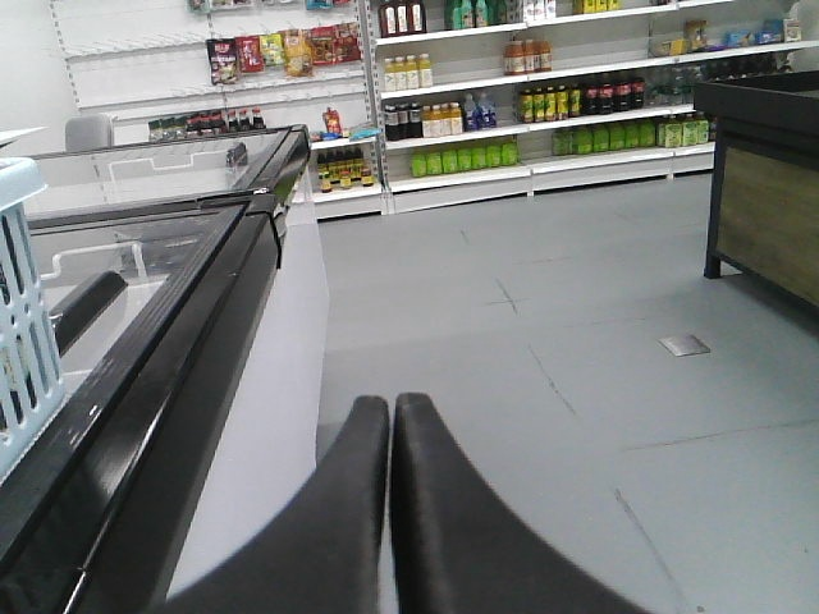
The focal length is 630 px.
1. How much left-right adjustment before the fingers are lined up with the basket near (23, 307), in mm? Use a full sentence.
In the left-right direction, the basket near (23, 307) is displaced from the claw by 208 millimeters to the left.
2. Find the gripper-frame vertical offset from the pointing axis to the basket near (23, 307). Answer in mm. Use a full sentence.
The up/down move of the end effector in its own frame that lines it up with the basket near (23, 307) is 78 millimeters down.
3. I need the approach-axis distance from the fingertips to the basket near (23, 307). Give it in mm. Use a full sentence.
Counting only the direction the gripper points, the basket near (23, 307) is ahead of the jaw tips by 236 millimeters.
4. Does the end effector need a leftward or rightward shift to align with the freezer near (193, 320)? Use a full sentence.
With respect to the fingers, the freezer near (193, 320) is located on the left.
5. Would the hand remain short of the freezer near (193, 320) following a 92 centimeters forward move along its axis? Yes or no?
No.
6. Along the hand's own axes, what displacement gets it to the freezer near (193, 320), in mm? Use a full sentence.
The TCP reaches the freezer near (193, 320) after a tool-frame translation of 161 millimeters to the left, 155 millimeters down and 380 millimeters forward.
